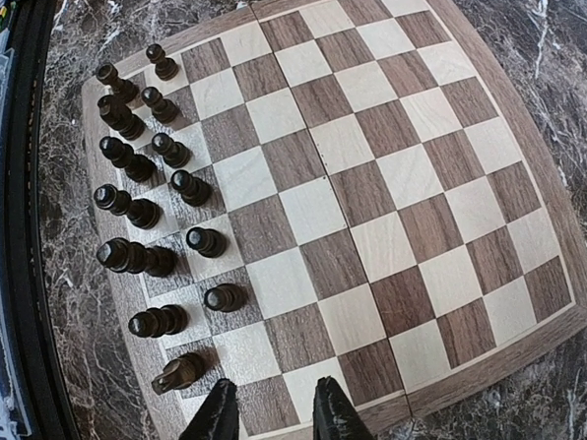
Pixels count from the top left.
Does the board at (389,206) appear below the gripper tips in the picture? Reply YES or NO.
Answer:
NO
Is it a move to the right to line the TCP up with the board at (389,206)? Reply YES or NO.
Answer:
YES
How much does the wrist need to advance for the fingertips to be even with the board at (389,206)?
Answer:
0.097 meters
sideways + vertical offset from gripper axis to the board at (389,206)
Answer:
0.060 meters right; 0.021 meters up
